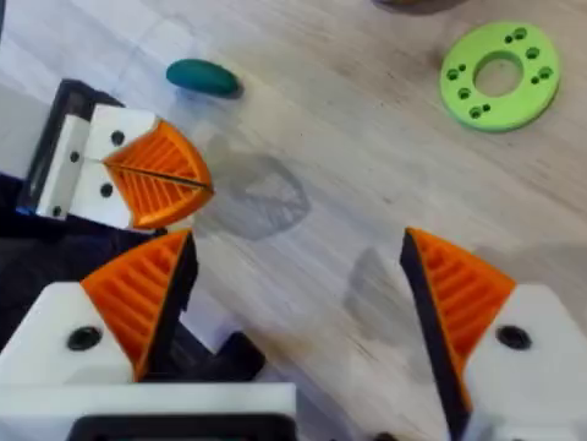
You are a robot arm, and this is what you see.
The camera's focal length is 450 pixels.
Please tell me the depth of the green vegetable near <203, 77> as seen from the camera. Give it in centimeters.
Answer:
45.8 centimetres
Please tell me the depth of point <283, 85> as seen from the camera. Give it in centimeters.
Answer:
45.9 centimetres
Please tell me the depth of point <586, 165> as seen from the camera. Give it in centimeters.
Answer:
35.8 centimetres
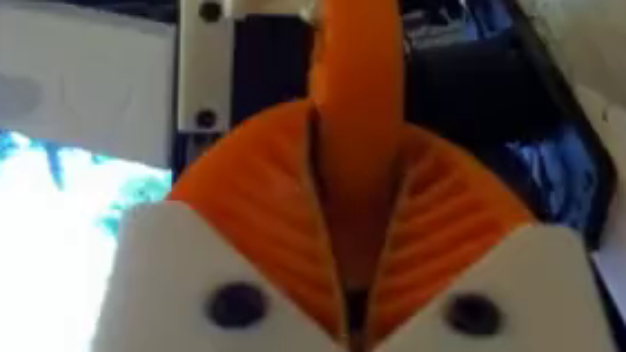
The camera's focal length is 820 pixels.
Please tell me the depth of point <495, 292> as seen from the camera. Give it in centimeters.
Answer:
14.0 centimetres
Please tell me the depth of point <551, 67> as seen from the camera. Give it in centimeters.
Answer:
44.1 centimetres
Please tell me the depth of point <208, 190> as seen from the camera. Give it in centimeters.
Answer:
16.1 centimetres
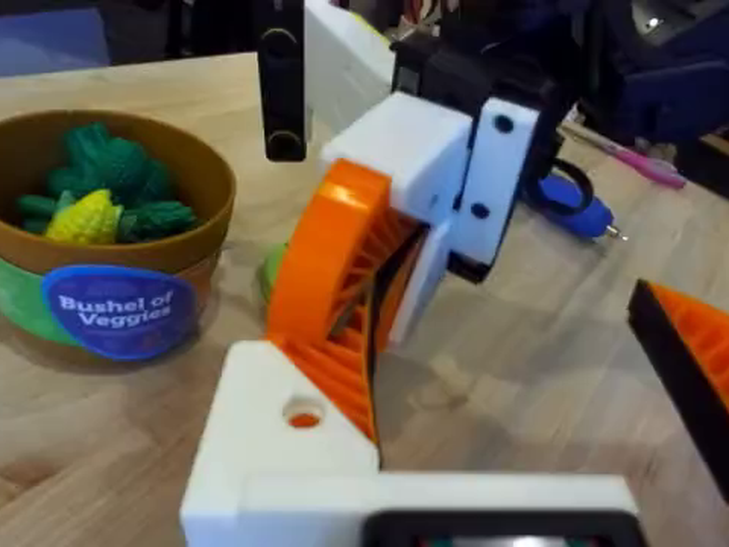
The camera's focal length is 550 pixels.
Please tell me the depth of point <412, 439> as seen from the camera. Give it in centimeters.
Answer:
34.1 centimetres
Please tell me the depth of point <91, 518> as seen from the camera. Give it in centimeters.
Answer:
25.7 centimetres
Please tell me the depth of point <37, 356> as seen from the camera. Give it in centimeters.
Answer:
31.6 centimetres
